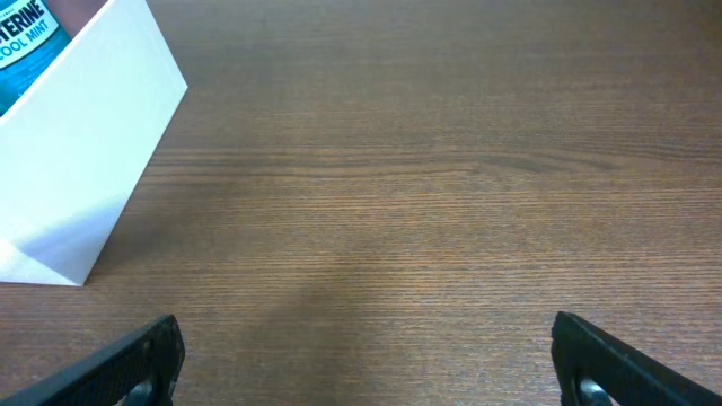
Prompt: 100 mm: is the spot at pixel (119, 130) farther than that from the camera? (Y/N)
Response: Y

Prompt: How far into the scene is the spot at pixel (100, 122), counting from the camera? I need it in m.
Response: 0.223

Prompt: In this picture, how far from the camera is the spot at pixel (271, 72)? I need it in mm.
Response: 338

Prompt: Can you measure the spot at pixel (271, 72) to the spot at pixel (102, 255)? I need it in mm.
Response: 205

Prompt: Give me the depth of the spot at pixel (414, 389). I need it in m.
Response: 0.179

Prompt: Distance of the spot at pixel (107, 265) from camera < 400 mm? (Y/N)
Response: Y

